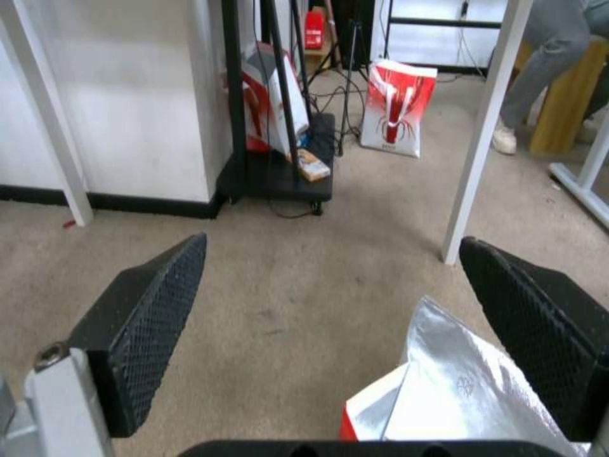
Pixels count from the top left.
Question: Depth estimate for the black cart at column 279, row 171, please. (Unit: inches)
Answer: 47

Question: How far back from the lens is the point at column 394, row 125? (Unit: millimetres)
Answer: 1443

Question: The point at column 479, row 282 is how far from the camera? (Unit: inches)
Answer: 4

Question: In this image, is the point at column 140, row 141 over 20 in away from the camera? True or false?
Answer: true

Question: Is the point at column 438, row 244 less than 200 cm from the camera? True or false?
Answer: true

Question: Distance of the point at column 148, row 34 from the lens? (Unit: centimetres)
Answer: 85

